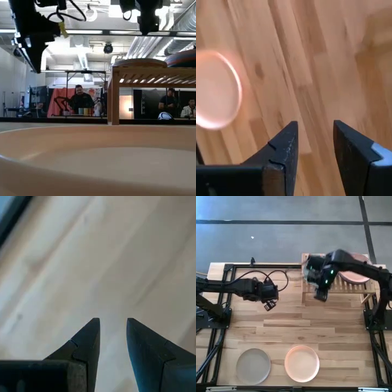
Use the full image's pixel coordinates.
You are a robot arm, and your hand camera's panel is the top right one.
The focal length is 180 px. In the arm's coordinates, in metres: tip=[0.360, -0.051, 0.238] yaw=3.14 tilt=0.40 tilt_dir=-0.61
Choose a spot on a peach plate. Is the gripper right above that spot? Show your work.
Peach plate: at (209, 89)
Where the gripper would land: (347, 91)
Gap right in the image ~ -0.328 m
Gap up in the image ~ -0.006 m
Image right, in the arm's axes = (cos(yaw), sin(yaw)) = (cos(3.14), sin(3.14)) = (-1.000, 0.002)
Image up, in the arm's axes = (-sin(yaw), cos(yaw)) = (-0.002, -1.000)
Move = gap right * image right + gap up * image up = -0.328 * (-1.000, 0.002) + (-0.006) * (-0.002, -1.000) = (0.328, 0.005) m
New position = tip + move = (0.360, -0.051) + (0.328, 0.005) = (0.688, -0.046) m
Distance to move = sqrt(0.328**2 + 0.005**2) = 0.328 m
Lined up (within 0.02 m)? 0.328 >= 0.02, so no
